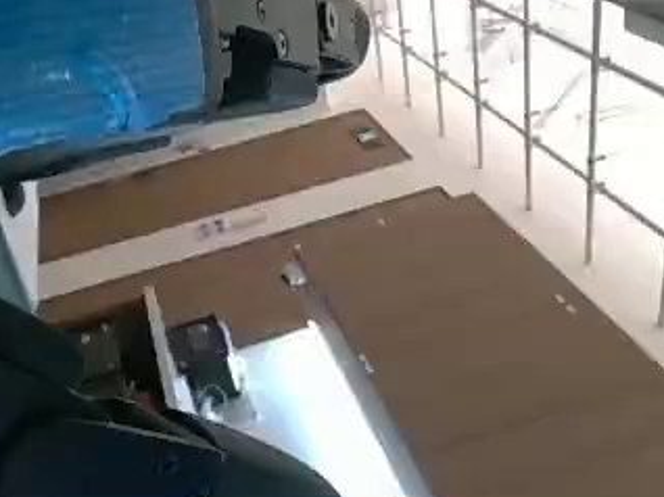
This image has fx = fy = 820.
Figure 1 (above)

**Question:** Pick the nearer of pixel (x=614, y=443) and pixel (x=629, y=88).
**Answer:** pixel (x=614, y=443)

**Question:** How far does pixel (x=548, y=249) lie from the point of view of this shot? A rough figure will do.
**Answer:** roughly 314 cm

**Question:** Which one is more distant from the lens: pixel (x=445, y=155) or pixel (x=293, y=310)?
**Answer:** pixel (x=445, y=155)

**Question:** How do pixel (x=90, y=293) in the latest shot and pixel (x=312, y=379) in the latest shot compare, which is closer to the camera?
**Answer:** pixel (x=312, y=379) in the latest shot

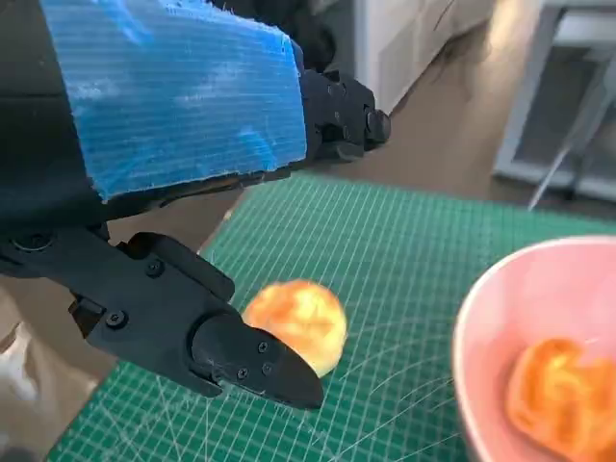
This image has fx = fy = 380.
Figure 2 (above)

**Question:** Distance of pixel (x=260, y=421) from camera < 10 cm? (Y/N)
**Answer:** N

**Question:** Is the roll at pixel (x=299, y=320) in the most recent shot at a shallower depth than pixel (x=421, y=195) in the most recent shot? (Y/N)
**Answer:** Y

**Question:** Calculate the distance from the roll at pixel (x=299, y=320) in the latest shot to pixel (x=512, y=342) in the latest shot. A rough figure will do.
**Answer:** roughly 14 cm

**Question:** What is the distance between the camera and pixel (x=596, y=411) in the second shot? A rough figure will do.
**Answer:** roughly 19 cm

